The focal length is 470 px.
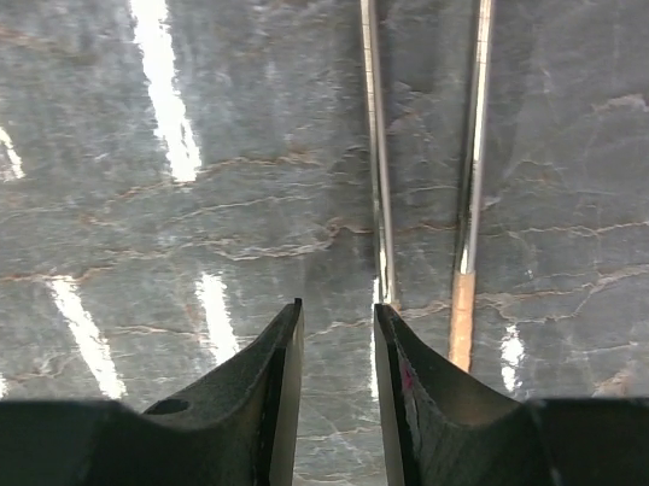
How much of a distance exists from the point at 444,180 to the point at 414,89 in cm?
2.8

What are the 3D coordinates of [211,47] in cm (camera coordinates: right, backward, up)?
(-2.7, -11.5, 4.7)

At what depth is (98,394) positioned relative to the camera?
0.199m

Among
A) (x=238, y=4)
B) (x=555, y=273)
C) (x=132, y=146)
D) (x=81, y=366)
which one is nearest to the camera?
(x=238, y=4)

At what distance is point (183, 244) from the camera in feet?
0.493

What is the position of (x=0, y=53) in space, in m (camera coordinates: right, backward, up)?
(-0.079, -0.117, 0.046)

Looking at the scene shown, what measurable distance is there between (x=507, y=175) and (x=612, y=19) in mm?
44

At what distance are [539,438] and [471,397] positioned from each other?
45 millimetres

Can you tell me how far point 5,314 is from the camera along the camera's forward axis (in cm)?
17.1

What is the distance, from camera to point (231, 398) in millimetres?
77

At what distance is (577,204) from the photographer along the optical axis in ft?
0.452

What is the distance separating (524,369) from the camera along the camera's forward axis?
18.3cm

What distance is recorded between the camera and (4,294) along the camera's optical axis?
0.165m

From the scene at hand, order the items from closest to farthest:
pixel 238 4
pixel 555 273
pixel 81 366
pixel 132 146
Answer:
pixel 238 4
pixel 132 146
pixel 555 273
pixel 81 366

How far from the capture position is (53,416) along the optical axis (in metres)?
0.034

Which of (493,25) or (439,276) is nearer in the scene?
(493,25)

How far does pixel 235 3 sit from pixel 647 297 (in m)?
0.161

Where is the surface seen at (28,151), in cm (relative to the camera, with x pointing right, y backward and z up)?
(-8.2, -13.2, 2.5)

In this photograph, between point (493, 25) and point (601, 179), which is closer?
point (493, 25)

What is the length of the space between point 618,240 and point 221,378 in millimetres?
129

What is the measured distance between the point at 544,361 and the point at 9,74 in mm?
196

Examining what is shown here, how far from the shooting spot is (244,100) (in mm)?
122
